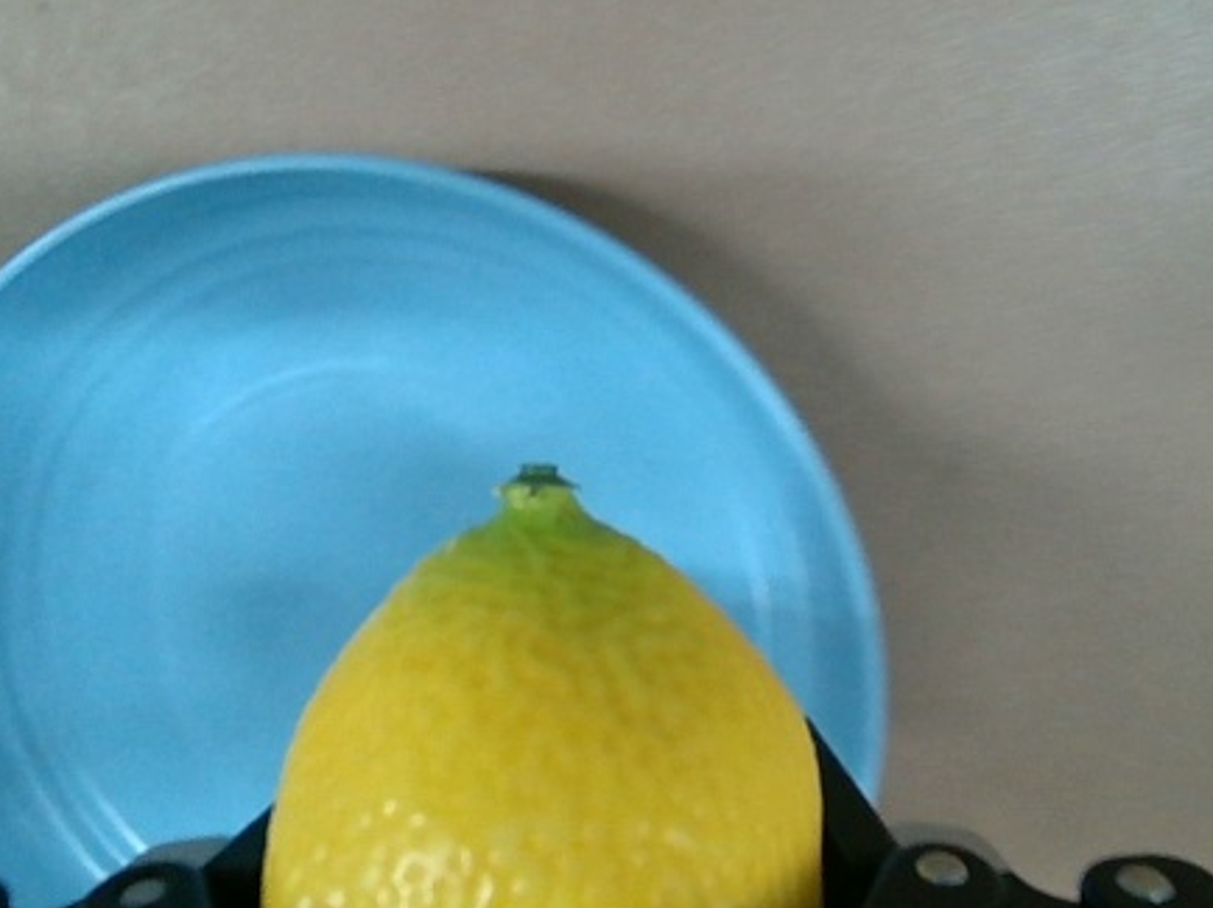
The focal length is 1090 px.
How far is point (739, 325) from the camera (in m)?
0.210
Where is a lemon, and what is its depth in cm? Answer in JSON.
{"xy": [549, 789], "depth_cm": 9.6}
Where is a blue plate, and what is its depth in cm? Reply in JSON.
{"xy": [121, 490], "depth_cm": 21.8}
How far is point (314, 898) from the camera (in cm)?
9.8
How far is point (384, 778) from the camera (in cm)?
10.0
